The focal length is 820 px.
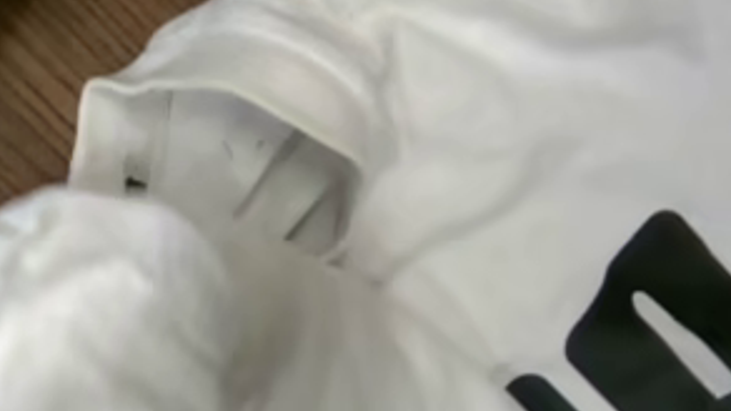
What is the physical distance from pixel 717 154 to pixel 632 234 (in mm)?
33

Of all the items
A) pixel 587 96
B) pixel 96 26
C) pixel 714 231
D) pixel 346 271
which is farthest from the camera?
pixel 714 231

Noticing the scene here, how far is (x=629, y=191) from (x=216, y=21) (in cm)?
11.8

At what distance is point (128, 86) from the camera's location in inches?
6.55

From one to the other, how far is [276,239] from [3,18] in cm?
7.6

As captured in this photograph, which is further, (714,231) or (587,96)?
(714,231)

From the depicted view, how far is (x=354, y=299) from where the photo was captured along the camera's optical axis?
0.639 feet

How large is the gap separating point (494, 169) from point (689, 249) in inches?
2.54

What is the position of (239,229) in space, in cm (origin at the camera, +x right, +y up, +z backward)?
(-2.9, -0.5, -18.2)

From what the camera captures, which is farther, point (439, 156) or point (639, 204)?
point (639, 204)

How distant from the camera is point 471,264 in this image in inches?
8.25

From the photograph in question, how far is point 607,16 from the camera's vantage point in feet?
0.705

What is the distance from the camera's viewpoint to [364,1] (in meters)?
0.189

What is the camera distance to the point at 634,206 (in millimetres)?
226

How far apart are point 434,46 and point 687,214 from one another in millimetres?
87

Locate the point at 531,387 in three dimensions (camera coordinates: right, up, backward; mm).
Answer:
(42, -47, -221)

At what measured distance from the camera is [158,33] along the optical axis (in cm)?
17.1

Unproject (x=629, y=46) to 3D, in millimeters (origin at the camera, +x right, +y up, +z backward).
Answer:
(65, 40, -219)

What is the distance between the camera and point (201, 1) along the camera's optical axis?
175 mm

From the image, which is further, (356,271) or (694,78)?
(694,78)

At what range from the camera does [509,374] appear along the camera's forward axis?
0.714 feet

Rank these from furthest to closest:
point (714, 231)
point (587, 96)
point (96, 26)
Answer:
point (714, 231) > point (587, 96) > point (96, 26)

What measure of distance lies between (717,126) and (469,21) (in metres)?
0.079
